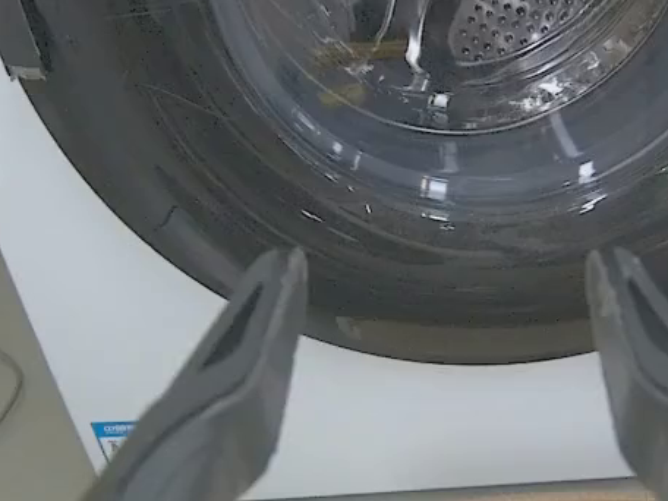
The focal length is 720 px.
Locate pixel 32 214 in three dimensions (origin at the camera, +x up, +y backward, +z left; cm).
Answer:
(2.3, -47.5, 18.4)

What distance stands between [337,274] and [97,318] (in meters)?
0.183

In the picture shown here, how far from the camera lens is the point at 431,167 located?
46.9cm

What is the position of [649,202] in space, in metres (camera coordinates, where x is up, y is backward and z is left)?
(0.029, -0.414, -0.191)

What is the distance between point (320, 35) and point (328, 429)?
314 mm

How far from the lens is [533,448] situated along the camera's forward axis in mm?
596

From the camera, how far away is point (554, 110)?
17.54 inches

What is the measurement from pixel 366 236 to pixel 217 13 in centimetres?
15.2

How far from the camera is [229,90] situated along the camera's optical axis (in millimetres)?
416

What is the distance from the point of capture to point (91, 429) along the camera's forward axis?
1.963ft

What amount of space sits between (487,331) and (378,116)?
15.5cm

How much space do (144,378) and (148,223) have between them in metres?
0.173

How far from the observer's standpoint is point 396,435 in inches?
23.15

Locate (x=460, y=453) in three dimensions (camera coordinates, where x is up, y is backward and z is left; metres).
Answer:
(-0.172, -0.600, -0.105)

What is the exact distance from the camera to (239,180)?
42.5 centimetres

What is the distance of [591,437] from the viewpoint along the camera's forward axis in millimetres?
584

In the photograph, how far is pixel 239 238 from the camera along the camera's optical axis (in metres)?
0.434

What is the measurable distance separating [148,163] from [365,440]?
0.987 feet
